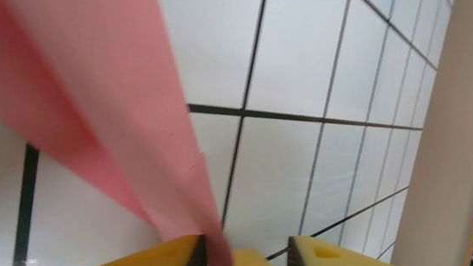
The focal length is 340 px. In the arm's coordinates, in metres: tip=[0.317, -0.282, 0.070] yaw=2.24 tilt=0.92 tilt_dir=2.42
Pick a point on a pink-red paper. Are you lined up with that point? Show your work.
Pink-red paper: at (72, 64)
Going straight down, the gripper lands at: (121, 187)
Error right in the picture ≈ -0.012 m
Error up in the picture ≈ 0.048 m
Picture right, in the arm's axes = (cos(yaw), sin(yaw)) = (cos(2.24), sin(2.24)) = (-0.620, 0.784)
Picture up, in the arm's axes = (-sin(yaw), cos(yaw)) = (-0.784, -0.620)
Move = error right × picture right + error up × picture up = -0.012 × (-0.620, 0.784) + 0.048 × (-0.784, -0.620) = (-0.030, -0.039) m
Goal = tip + move = (0.317, -0.282) + (-0.030, -0.039) = (0.287, -0.321) m
Distance to move = √((-0.030)² + (-0.039)²) = 0.049 m
Lined up (within 0.02 m)? 0.049 ≥ 0.02, so no
